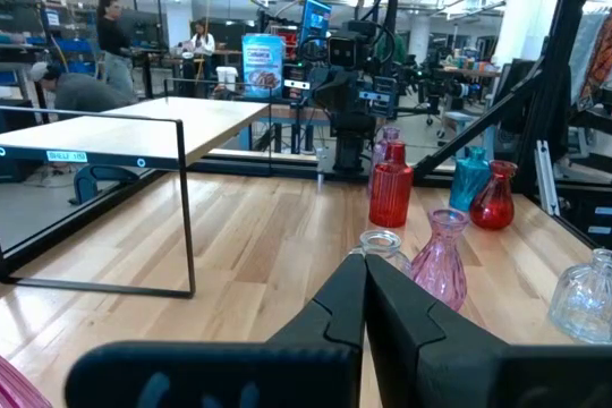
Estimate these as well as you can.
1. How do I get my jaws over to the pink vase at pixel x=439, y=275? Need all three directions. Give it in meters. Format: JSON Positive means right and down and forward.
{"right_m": 0.087, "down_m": 0.123, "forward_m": 0.205}
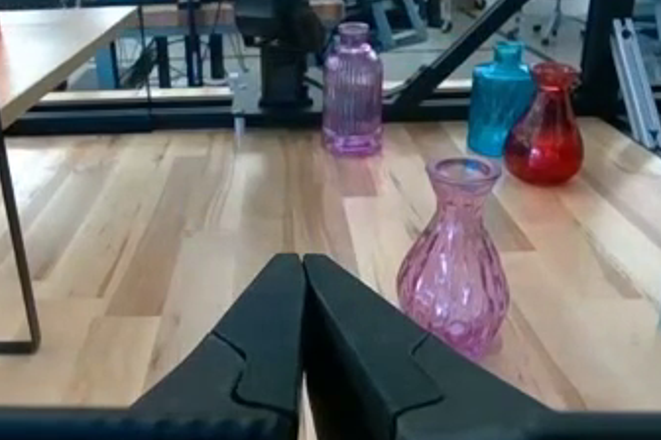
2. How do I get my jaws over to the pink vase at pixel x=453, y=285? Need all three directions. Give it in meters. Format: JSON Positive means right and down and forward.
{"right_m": 0.098, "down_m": 0.118, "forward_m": 0.203}
